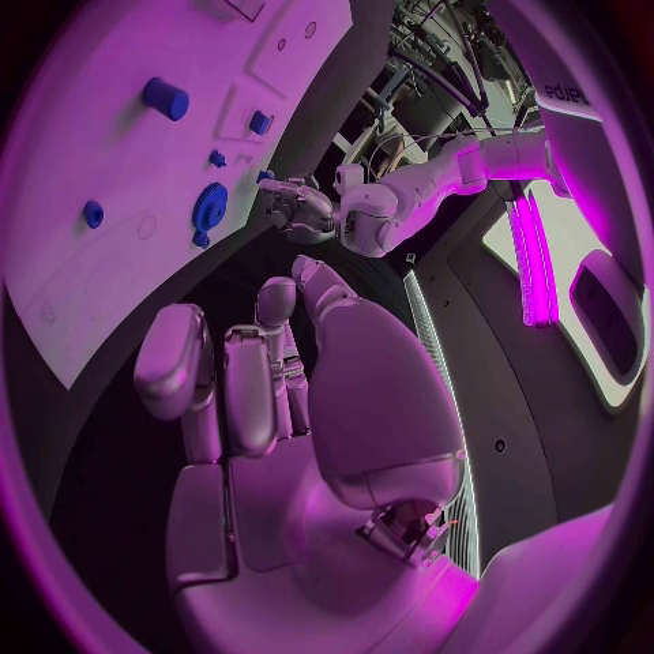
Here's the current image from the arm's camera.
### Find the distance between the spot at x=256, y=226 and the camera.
46.2 centimetres.

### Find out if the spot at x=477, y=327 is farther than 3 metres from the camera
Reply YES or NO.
NO.

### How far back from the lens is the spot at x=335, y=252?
177.2 centimetres.

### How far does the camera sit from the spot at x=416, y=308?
223.1 centimetres.

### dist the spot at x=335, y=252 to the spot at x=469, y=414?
168.3 centimetres.

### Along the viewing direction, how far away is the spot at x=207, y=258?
31.2 centimetres.

